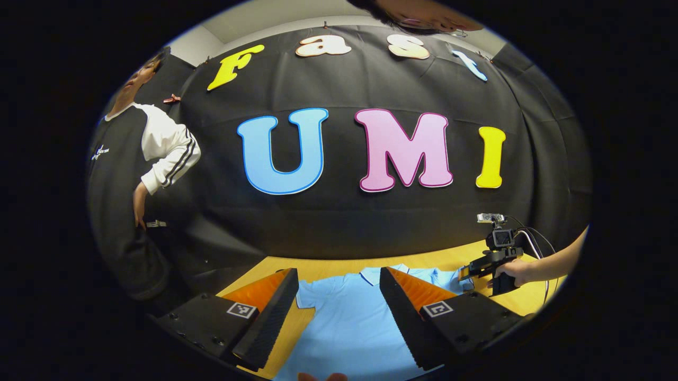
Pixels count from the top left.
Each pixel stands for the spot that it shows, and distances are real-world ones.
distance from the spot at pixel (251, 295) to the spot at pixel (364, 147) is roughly 52.1 cm
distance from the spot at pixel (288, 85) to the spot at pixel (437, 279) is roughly 89.0 cm
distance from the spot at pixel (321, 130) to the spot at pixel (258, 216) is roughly 41.6 cm
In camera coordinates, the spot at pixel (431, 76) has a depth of 45.4 cm.
